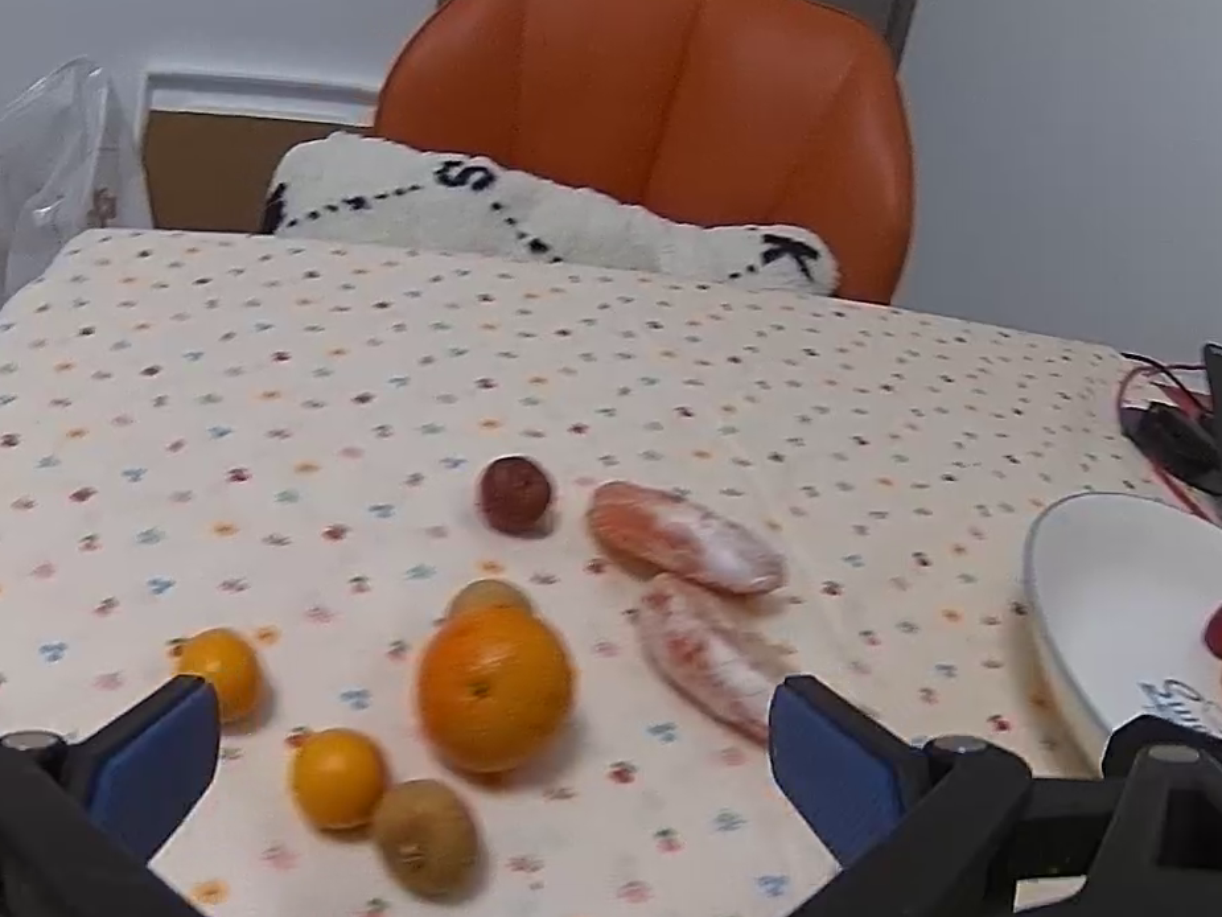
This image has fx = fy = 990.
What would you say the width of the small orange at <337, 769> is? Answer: Best guess: 0.9 inches.
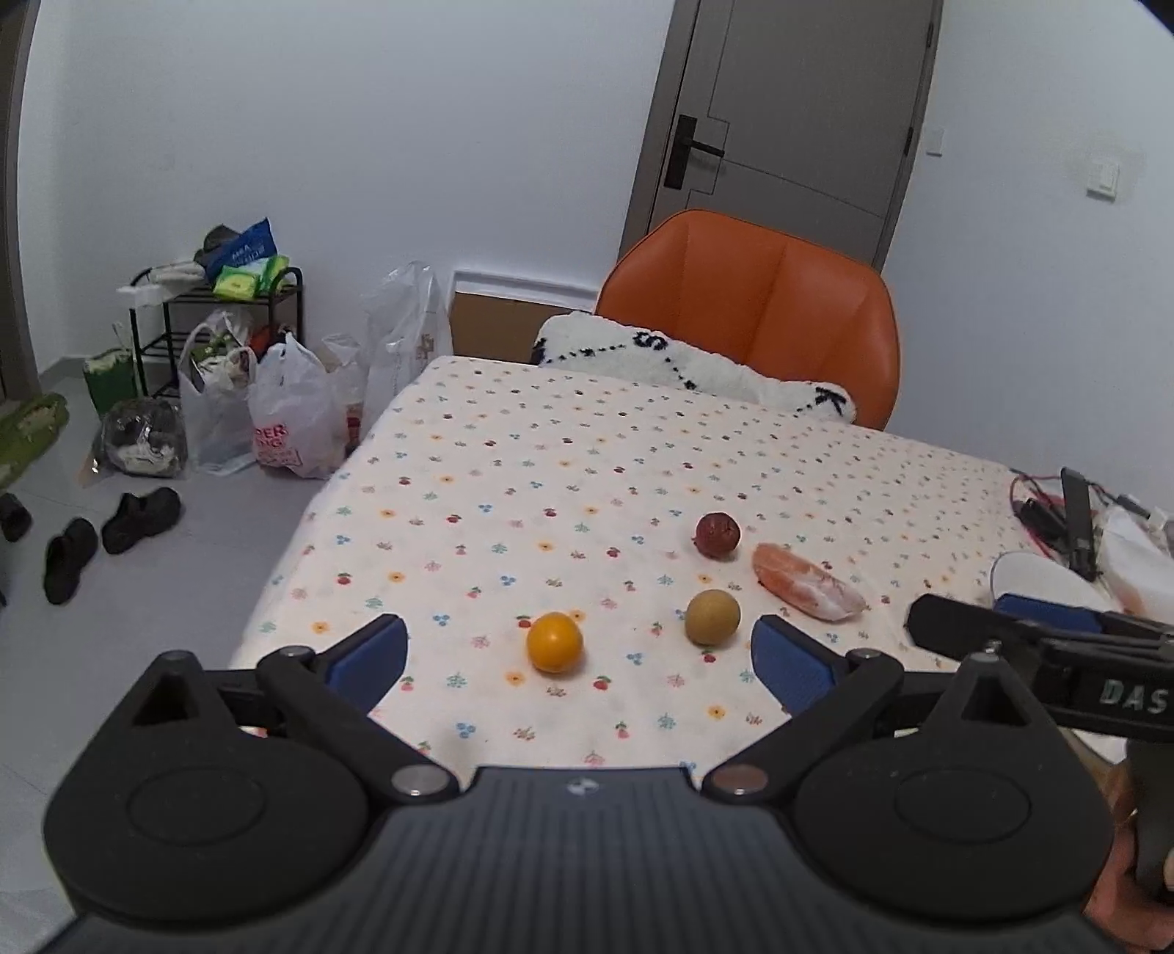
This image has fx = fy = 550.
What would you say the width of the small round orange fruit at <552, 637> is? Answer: Best guess: 0.9 inches.
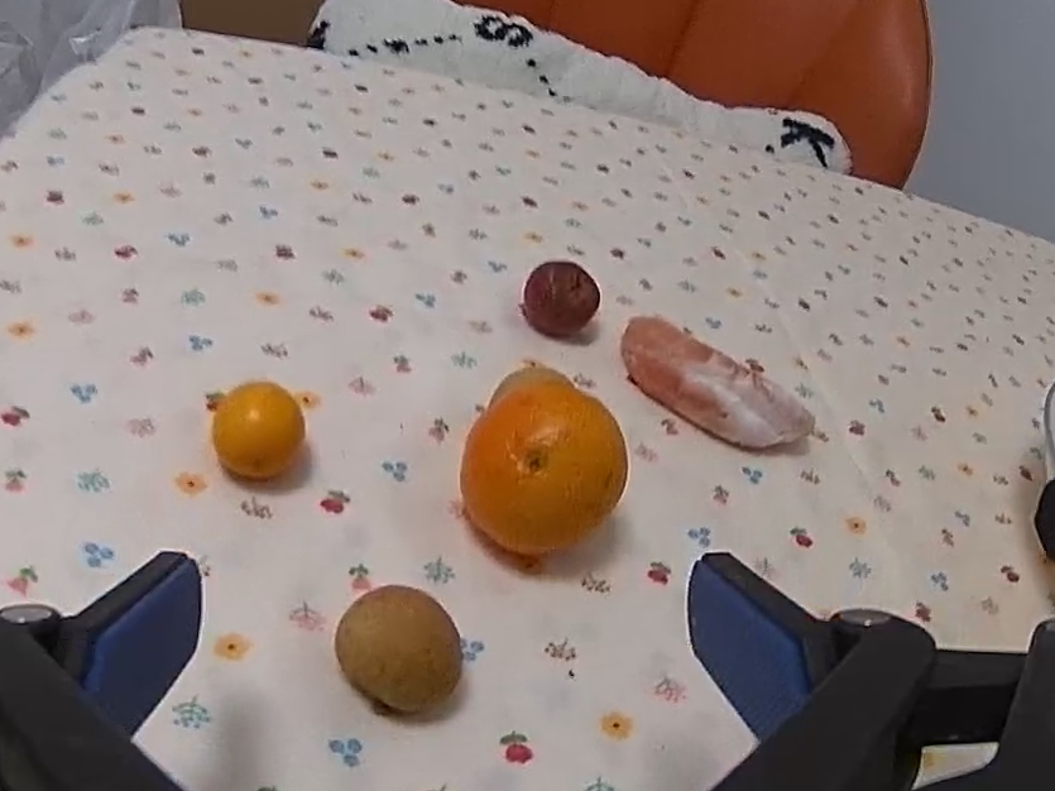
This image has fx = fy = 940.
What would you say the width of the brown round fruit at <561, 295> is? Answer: Best guess: 1.0 inches.
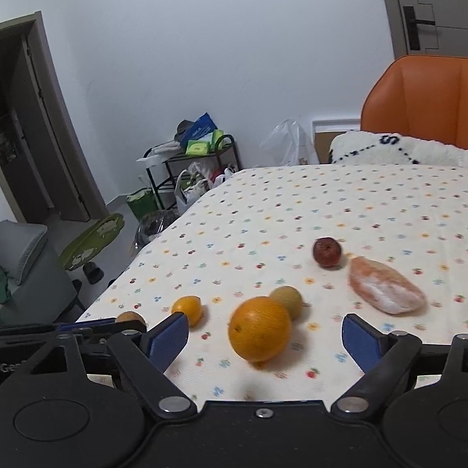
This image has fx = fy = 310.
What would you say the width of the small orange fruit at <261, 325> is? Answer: Best guess: 1.7 inches.
